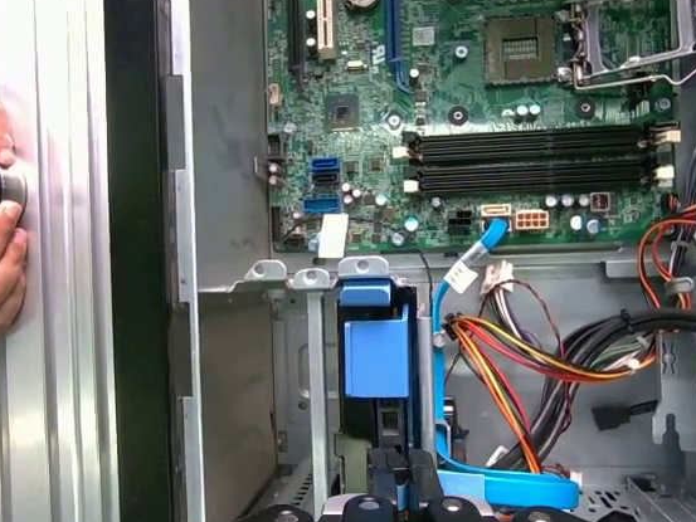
the disk at pixel x=379, y=355 range from camera ... 167 millimetres.
the green motherboard at pixel x=470, y=111 or point x=422, y=419 nearer camera ... Point x=422, y=419.
point x=618, y=479 camera range ... 295 millimetres.
